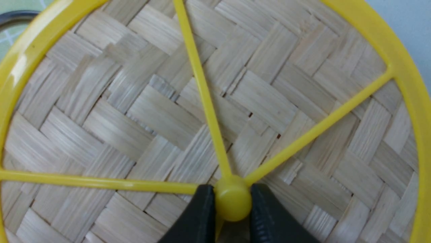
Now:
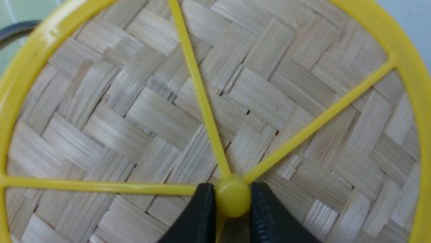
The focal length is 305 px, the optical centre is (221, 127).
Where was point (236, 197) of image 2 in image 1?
moved
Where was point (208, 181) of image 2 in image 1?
moved
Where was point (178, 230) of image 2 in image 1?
on the gripper
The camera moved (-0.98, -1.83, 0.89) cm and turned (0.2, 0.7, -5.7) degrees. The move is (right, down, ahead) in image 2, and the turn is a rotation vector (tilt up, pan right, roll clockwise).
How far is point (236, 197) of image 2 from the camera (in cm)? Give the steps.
In image 1: it moved, so can't triangulate
Estimated depth ≈ 10.6 cm
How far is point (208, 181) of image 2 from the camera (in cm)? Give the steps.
In image 1: it moved, so can't triangulate
Estimated depth ≈ 12.2 cm
